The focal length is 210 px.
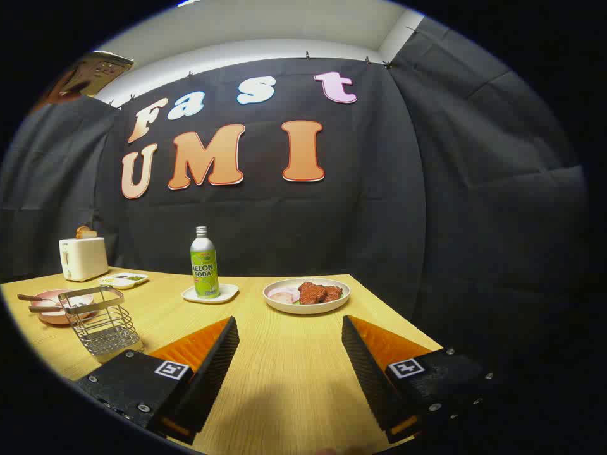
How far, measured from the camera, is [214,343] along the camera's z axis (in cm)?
9.6

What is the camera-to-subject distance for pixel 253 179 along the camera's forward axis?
30.11 inches

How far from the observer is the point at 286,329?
0.293 m

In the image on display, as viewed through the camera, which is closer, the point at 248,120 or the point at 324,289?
the point at 324,289

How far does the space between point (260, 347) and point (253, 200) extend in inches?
24.90

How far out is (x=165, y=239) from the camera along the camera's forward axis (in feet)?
2.551

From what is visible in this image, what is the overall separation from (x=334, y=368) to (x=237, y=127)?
0.938m

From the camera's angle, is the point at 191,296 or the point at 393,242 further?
the point at 393,242

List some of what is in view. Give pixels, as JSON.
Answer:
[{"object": "pink plate", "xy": [47, 315]}]

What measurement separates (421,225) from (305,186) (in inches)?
18.99

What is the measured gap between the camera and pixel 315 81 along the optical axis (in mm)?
752

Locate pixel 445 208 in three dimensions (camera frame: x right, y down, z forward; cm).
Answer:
(53.3, -8.6, 64.3)

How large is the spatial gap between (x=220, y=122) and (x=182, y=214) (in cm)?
49.5

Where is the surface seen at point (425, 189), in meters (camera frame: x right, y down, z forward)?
(0.486, -0.175, 0.714)

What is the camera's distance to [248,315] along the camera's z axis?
349 mm

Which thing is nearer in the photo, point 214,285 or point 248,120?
point 214,285

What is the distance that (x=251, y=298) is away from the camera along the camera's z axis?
0.454 metres

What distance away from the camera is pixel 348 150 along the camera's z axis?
2.504 ft
